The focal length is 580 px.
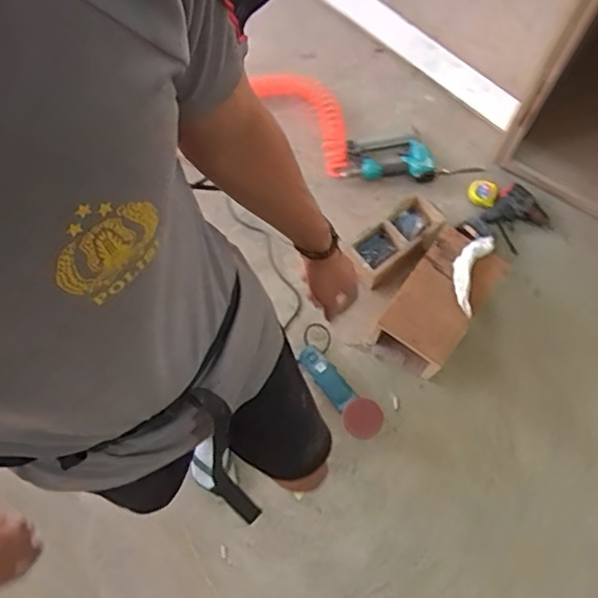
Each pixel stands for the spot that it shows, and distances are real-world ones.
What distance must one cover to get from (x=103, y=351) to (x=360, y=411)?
1.142 m

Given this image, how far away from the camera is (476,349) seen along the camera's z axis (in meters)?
1.604

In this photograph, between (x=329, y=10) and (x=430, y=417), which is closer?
(x=430, y=417)

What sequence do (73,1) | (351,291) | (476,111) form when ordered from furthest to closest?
(476,111)
(351,291)
(73,1)

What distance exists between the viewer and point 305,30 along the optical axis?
80.19 inches

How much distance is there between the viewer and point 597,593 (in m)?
1.418

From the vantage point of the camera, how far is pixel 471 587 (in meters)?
1.402

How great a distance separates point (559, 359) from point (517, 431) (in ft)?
0.794

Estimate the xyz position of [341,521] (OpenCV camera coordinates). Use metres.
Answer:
(0.109, 0.567, 1.475)

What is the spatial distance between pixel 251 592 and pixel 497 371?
863 millimetres

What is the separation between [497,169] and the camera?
182.7 centimetres

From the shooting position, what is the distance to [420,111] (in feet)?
6.393

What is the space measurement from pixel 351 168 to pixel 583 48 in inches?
27.62

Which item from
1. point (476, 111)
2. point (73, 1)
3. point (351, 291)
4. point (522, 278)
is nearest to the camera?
point (73, 1)

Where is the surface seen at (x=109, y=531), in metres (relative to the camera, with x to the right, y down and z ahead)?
(-0.479, 0.587, 1.460)

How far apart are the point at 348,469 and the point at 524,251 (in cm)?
83.5

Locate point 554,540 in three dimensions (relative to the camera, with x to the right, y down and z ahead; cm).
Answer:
(62.5, 58.9, 141.1)

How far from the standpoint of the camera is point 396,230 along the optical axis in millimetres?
1623

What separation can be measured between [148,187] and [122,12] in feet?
0.245

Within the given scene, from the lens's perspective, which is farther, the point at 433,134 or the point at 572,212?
the point at 433,134

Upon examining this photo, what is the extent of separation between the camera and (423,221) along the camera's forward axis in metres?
1.654

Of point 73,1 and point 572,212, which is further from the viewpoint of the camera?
point 572,212

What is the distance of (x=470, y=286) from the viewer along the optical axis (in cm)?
142.6
